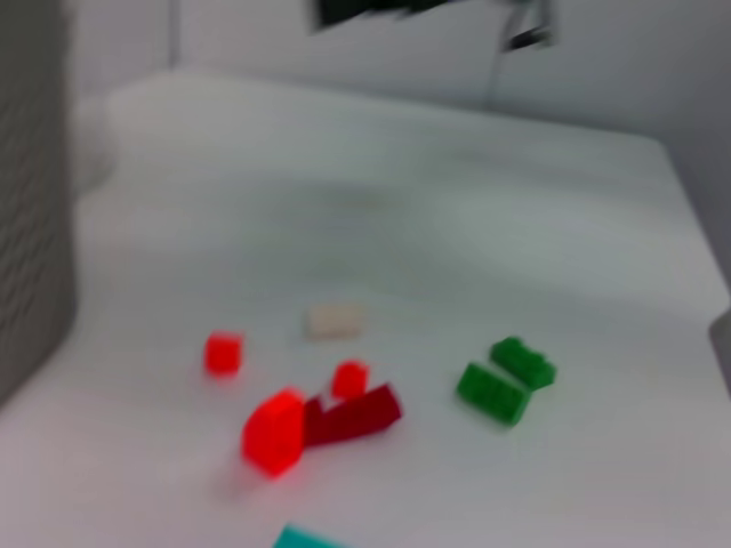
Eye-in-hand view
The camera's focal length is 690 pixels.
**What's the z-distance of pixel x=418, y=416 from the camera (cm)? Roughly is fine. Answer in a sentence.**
Pixel x=418, y=416 sits about 32 cm away.

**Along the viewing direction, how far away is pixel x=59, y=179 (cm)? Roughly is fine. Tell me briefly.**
Looks like 31 cm.

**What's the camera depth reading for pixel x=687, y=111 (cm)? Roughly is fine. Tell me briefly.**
Roughly 81 cm.

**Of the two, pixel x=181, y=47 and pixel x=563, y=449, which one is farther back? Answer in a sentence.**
I think pixel x=181, y=47.

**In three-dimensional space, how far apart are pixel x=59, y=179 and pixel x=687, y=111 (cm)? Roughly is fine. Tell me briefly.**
About 73 cm.

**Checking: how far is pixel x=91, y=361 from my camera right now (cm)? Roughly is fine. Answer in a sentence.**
That's 34 cm.

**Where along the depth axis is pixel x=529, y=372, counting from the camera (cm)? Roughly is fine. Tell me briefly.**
Somewhere near 35 cm.

